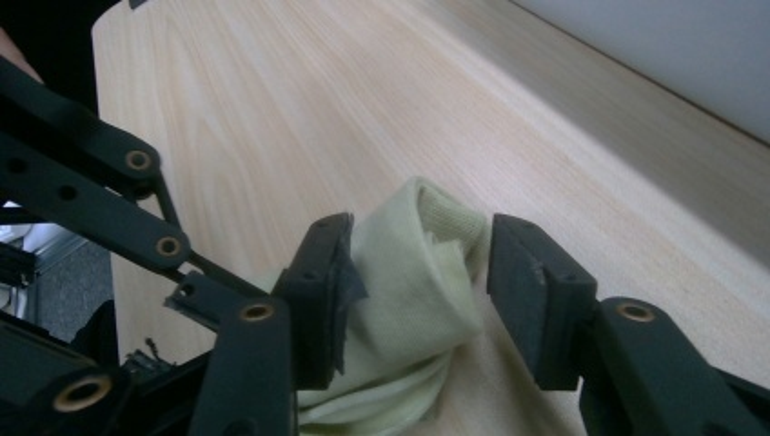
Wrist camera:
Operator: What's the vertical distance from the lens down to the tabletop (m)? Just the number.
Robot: 0.130
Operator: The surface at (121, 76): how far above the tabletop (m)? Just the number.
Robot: 0.000
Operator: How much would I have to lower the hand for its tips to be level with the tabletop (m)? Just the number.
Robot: 0.031
